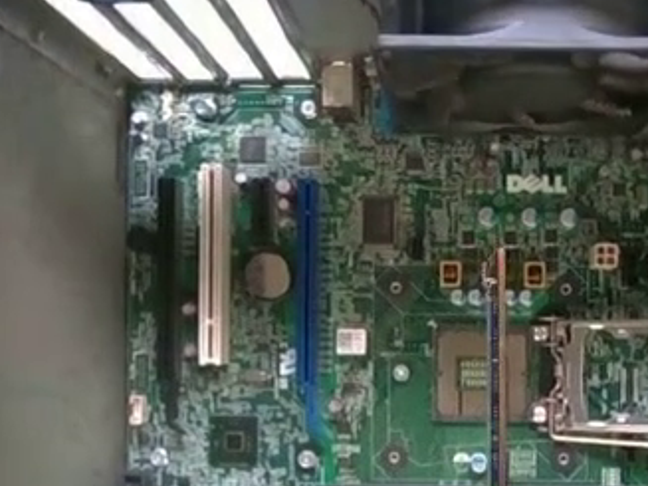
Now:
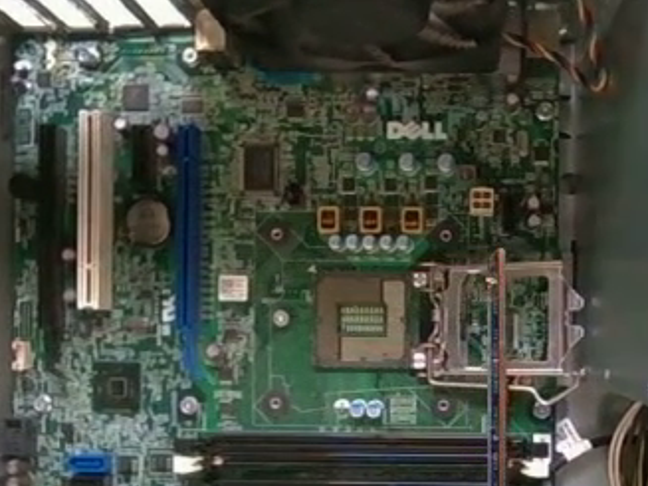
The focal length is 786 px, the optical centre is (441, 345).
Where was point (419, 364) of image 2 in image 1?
[539, 417]
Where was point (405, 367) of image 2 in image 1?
[525, 421]
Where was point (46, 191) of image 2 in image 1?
[165, 244]
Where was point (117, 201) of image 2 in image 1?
[235, 254]
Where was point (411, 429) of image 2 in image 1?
[531, 482]
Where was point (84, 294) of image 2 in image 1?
[205, 349]
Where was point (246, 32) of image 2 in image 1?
[403, 101]
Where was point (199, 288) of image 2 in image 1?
[317, 342]
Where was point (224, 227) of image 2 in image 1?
[343, 280]
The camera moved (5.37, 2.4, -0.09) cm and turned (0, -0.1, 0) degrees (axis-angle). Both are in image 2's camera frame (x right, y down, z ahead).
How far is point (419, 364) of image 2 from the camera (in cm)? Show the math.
Same point in image 1: (539, 417)
Lens distortion: small
Corrected for the turn = (539, 417) rotated by (0, 0.1, 0) degrees = (540, 417)
Disparity in x = 540 − 419 = 121 px
Pixels from centre = 540 − 441 = 99 px
Depth = (focal length × move right − pixels from centre × move ahead) ÷ disparity = (786 × 5.37 − 99 × (-0.09)) ÷ 121 = (4220.82 − (-8.91)) ÷ 121 = 4229.73 ÷ 121 = 35.0 cm
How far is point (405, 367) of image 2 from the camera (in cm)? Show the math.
Same point in image 1: (525, 421)
Lens distortion: small
Corrected for the turn = (525, 421) rotated by (0, 0.1, 0) degrees = (526, 421)
Disparity in x = 526 − 405 = 121 px
Pixels from centre = 526 − 441 = 85 px
Depth = (focal length × move right − pixels from centre × move ahead) ÷ disparity = (786 × 5.37 − 85 × (-0.09)) ÷ 121 = (4220.82 − (-7.65)) ÷ 121 = 4228.47 ÷ 121 = 34.9 cm
